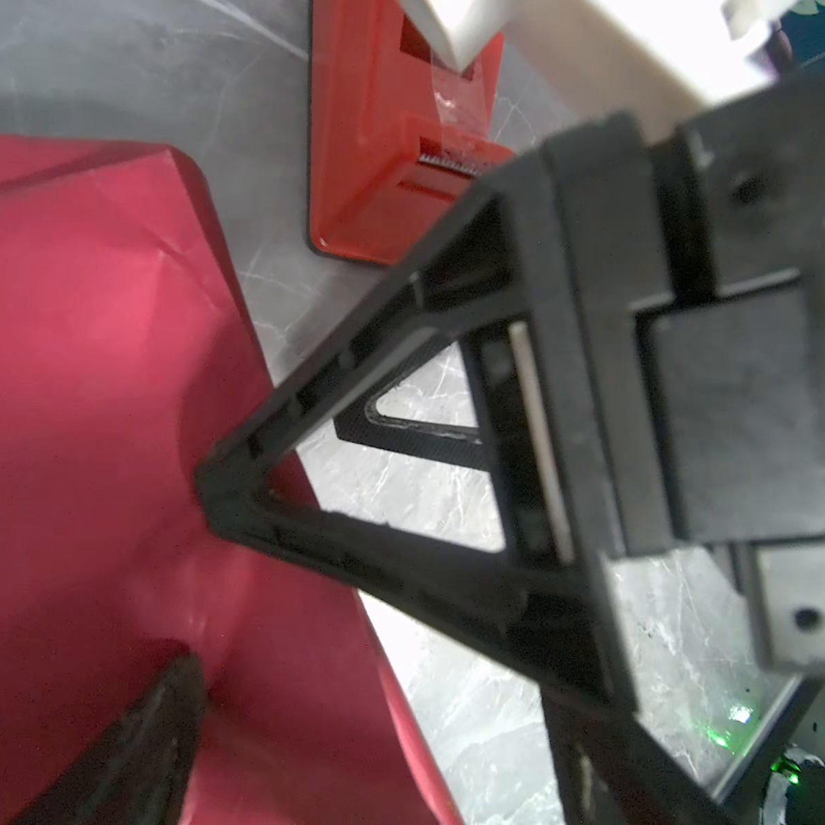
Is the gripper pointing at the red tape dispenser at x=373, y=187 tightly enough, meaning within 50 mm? No.
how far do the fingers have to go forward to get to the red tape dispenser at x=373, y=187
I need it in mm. Ignoring sideways offset, the red tape dispenser at x=373, y=187 is ahead of the fingertips along the gripper's pointing direction by 99 mm.
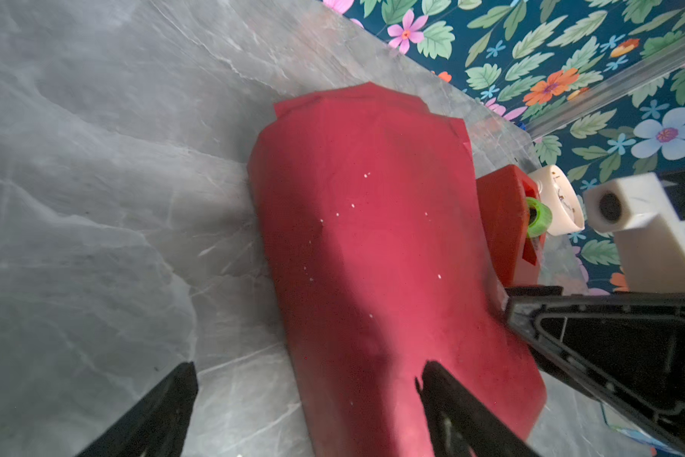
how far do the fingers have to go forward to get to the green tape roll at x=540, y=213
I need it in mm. Ignoring sideways offset, the green tape roll at x=540, y=213 is ahead of the fingertips along the gripper's pointing direction by 184 mm.
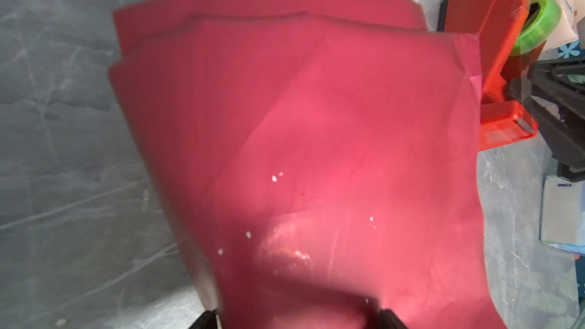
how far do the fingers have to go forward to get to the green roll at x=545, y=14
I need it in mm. Ignoring sideways offset, the green roll at x=545, y=14 is ahead of the fingertips along the gripper's pointing direction by 174 mm.
